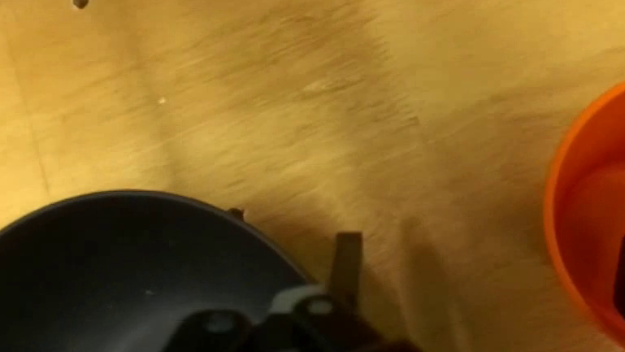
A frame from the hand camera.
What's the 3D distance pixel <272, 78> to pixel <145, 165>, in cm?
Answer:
Best guess: 7.1 cm.
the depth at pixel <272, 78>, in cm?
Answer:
Approximately 27.3 cm.
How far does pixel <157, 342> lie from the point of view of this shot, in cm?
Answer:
Pixel <157, 342> sits about 26.3 cm away.
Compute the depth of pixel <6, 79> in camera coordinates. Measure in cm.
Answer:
About 31.2 cm from the camera.
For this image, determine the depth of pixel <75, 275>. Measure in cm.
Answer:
Around 24.1 cm.
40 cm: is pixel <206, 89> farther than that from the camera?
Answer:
No.
